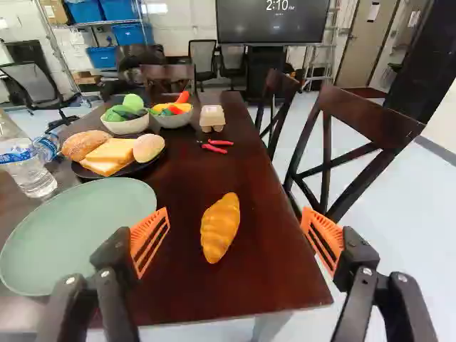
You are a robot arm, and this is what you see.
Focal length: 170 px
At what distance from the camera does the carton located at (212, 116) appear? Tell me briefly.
23.5 inches, roughly.
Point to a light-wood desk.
The camera can't see the light-wood desk from here.
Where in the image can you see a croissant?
(219, 229)
